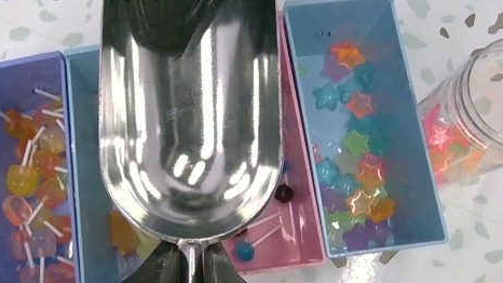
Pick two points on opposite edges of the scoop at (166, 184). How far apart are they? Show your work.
Actual span: about 5.3 cm
Edges: (105, 186), (276, 183)
Apparent span = sqrt((276 - 105)^2 + (186 - 183)^2) = 171 px
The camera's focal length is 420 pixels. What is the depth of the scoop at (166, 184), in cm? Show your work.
Distance = focal length * actual span / apparent span = 420 * 5.3 / 171 = 13.0 cm
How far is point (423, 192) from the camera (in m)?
0.266
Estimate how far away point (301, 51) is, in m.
0.337
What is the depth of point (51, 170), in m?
0.318
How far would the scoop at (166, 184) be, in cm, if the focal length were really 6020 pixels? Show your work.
Distance = focal length * actual span / apparent span = 6020 * 5.3 / 171 = 186.6 cm
